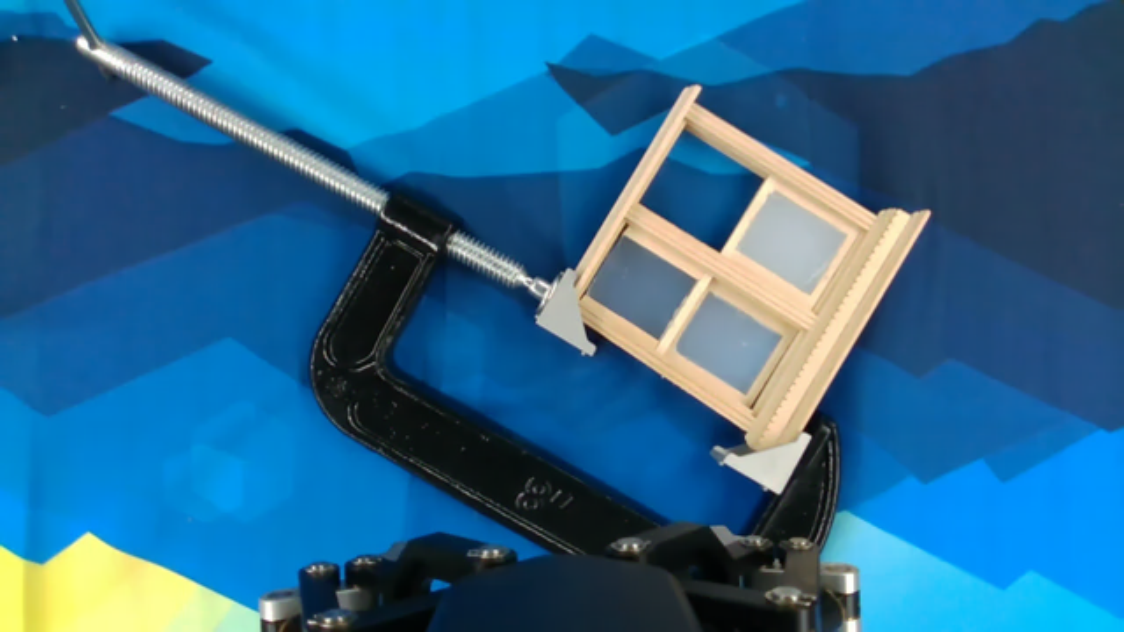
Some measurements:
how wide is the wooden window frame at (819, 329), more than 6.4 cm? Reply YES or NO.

YES.

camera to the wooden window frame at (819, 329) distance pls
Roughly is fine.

43 cm.

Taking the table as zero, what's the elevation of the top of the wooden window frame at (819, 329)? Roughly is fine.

3 cm.

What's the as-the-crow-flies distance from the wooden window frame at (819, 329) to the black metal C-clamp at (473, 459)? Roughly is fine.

20 cm.

